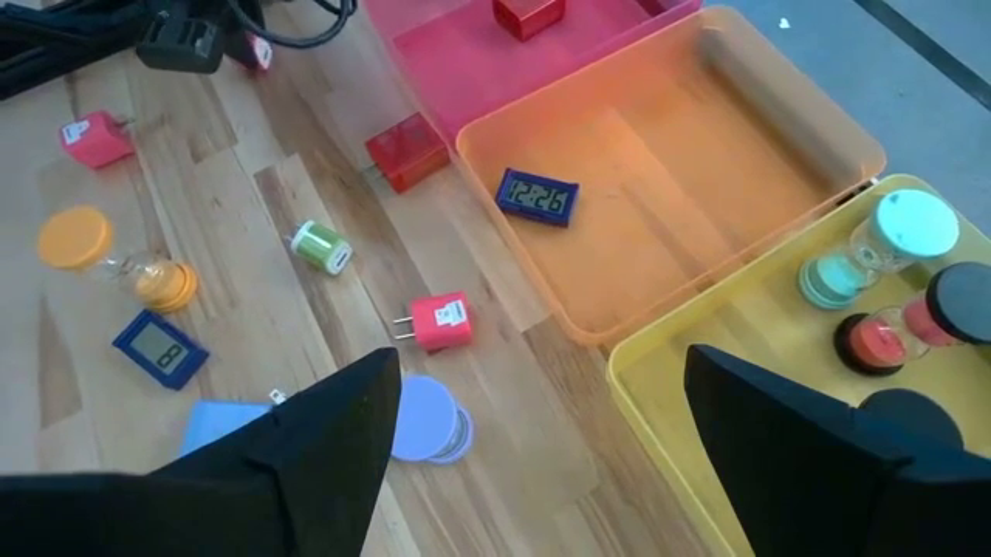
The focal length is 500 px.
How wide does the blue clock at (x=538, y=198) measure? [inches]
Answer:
1.4 inches
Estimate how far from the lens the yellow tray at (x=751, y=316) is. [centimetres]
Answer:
37.3 centimetres
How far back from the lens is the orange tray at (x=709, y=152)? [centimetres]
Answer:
42.7 centimetres
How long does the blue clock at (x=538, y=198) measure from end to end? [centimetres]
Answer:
6.1 centimetres
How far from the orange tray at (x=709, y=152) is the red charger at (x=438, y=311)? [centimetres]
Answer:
26.8 centimetres
